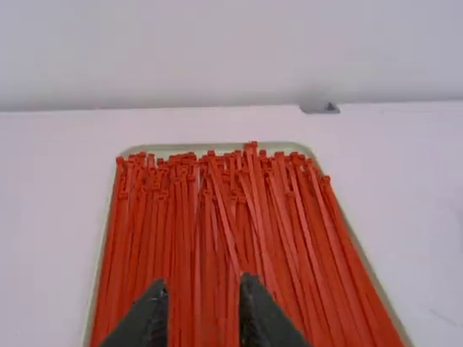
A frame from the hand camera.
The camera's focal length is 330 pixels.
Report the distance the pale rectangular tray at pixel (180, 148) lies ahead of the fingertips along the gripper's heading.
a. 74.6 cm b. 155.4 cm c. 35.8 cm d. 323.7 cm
c.
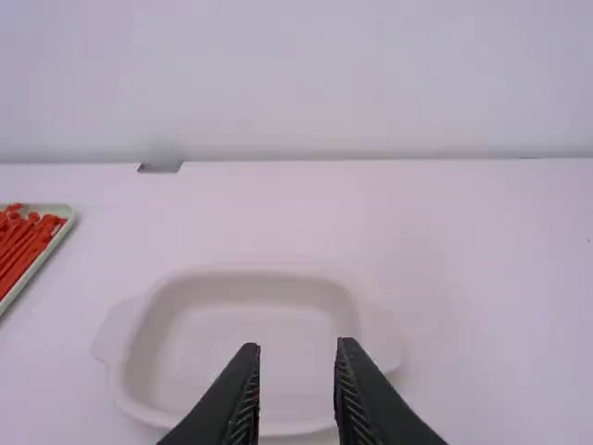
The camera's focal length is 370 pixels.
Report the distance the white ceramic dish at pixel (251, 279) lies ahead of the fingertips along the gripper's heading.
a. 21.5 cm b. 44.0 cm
a.
